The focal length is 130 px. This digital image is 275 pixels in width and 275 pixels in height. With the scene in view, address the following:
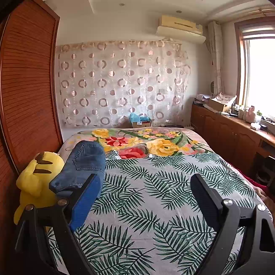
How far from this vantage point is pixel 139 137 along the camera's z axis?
134.5 centimetres

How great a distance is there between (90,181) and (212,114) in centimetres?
201.0

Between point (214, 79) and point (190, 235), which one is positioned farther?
point (214, 79)

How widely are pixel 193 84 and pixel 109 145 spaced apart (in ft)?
6.048

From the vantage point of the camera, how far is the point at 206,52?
182.8 centimetres

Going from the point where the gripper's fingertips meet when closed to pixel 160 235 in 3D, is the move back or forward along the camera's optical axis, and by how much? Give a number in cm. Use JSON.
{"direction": "forward", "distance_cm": 11.4}

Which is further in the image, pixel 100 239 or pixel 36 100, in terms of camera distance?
pixel 36 100

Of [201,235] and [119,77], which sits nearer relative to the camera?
[201,235]

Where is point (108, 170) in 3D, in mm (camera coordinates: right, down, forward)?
(-110, 124, 472)

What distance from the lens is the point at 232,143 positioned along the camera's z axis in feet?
4.394

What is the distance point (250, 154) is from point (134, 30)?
2.385 m

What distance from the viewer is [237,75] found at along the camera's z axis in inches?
55.28

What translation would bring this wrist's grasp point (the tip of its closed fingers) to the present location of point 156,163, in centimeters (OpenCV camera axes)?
(7.0, 6.5, 38.4)

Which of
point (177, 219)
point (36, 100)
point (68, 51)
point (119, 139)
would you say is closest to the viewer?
point (177, 219)

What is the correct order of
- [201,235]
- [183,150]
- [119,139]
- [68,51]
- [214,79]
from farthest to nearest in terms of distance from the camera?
[214,79]
[68,51]
[119,139]
[183,150]
[201,235]

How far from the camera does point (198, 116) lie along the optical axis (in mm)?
2047

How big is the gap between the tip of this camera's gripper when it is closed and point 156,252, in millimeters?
224

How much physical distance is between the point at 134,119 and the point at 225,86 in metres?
1.647

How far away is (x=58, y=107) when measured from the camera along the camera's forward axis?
1.890m

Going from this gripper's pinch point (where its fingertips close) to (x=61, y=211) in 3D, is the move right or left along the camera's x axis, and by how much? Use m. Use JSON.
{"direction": "left", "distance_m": 0.058}

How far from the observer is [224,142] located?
57.91 inches

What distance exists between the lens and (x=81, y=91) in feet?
6.163

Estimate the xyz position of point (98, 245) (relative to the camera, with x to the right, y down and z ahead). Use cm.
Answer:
(-9.4, 24.3, 21.5)

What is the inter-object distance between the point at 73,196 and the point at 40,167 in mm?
654

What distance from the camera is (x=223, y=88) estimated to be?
1.755 metres

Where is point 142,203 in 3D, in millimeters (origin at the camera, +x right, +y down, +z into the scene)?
(10, 186, 339)

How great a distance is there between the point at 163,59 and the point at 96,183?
7.309ft
